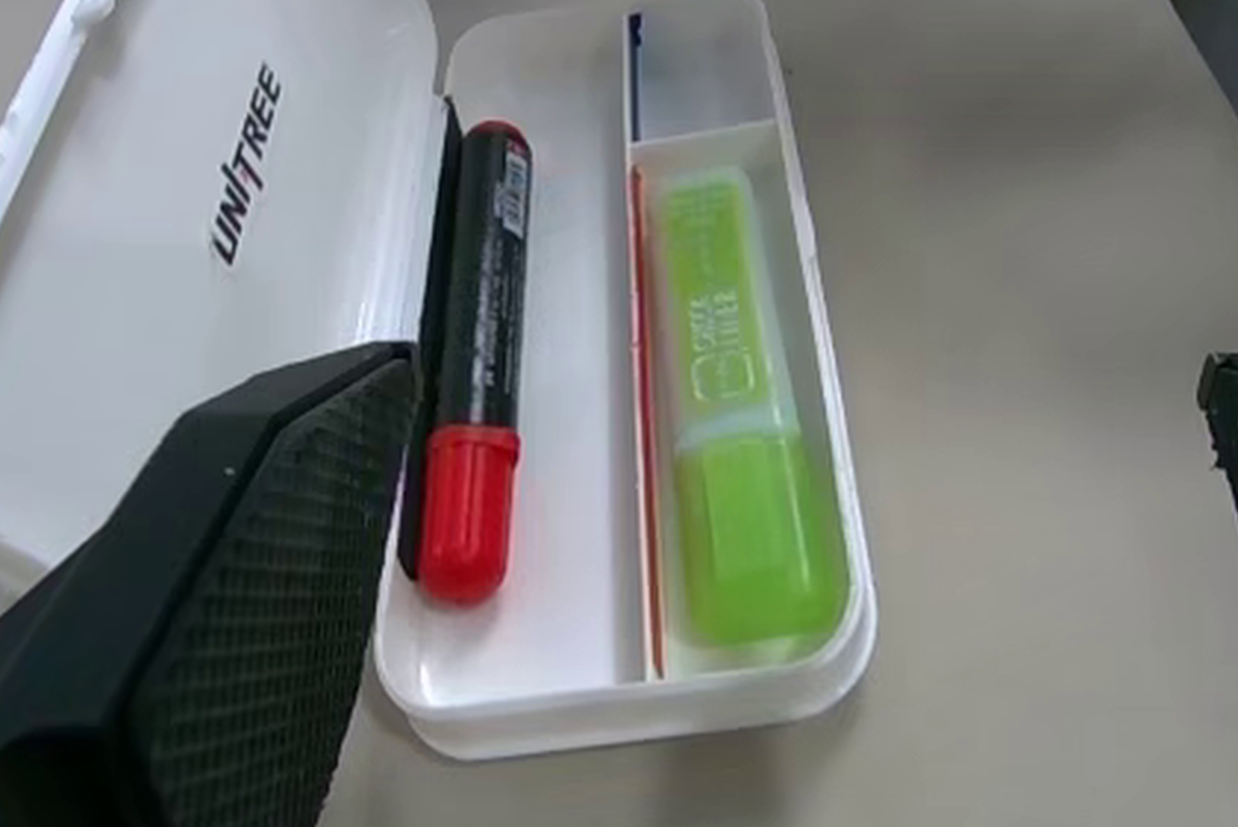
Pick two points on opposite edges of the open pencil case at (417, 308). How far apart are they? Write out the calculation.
True size ≈ 13.6 cm
Edge pixels: (2, 130), (856, 496)
Apparent size = √((856 − 2)² + (496 − 130)²) = 929 px
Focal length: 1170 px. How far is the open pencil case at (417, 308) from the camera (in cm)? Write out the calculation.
Distance from the camera = focal length × true size / apparent size = 1170 × 13.6 / 929 = 17.1 cm
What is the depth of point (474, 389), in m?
0.212
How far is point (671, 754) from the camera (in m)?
0.186
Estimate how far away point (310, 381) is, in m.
0.087
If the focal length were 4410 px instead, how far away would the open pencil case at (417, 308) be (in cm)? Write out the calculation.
Distance from the camera = focal length × true size / apparent size = 4410 × 13.6 / 929 = 64.6 cm
